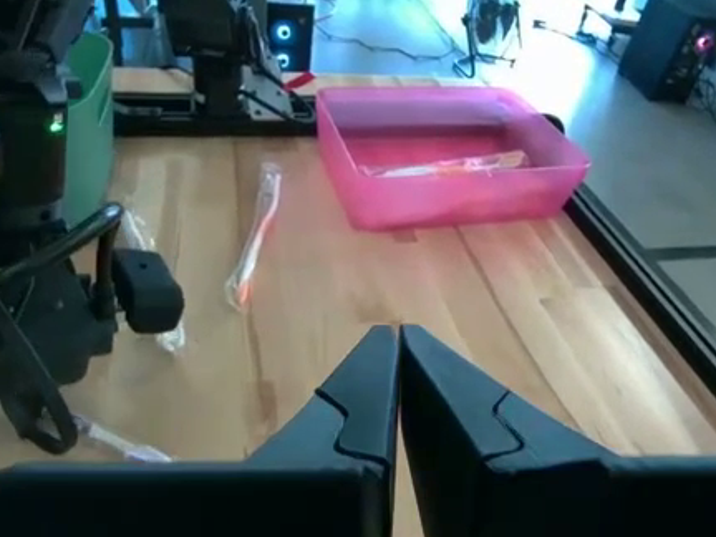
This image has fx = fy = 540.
### The spot at column 199, row 401 vs the spot at column 499, row 158, which is nearer the lens?
spot at column 199, row 401

### I need to know if the spot at column 665, row 10 is closer than 700 centimetres to the camera. (yes/no)
Yes.

### Of the two, the spot at column 261, row 188 and the spot at column 466, row 484, which one is farther back?
spot at column 261, row 188

